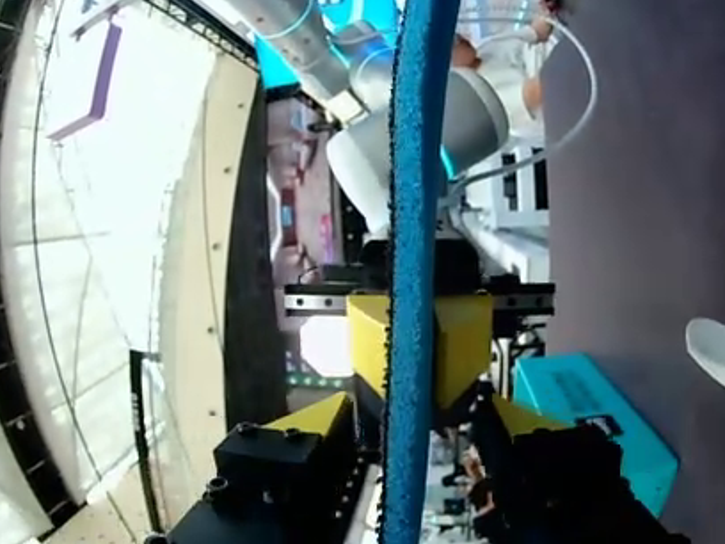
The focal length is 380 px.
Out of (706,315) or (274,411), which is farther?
(274,411)

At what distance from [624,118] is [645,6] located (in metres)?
0.17

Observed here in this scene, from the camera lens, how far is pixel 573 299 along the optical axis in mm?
685

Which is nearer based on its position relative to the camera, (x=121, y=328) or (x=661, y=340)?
(x=661, y=340)

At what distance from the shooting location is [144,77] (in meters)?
3.79

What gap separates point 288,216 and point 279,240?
0.47 meters

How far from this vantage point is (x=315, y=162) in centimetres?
642.4

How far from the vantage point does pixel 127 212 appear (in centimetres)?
425.9

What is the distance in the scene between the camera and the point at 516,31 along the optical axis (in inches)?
46.92

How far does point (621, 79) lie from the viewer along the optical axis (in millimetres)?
380

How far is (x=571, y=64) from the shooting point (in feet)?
1.84

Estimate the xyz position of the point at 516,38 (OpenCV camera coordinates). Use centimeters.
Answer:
(56.7, -91.0, 116.2)

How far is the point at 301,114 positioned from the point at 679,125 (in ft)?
21.89

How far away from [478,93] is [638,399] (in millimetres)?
437

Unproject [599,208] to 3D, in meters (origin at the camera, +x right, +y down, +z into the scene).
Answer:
(0.392, -0.104, 0.530)

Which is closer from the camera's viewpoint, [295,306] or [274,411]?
[295,306]

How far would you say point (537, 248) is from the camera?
8.435 feet

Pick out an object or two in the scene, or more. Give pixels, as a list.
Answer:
- blue underside [416, 175]
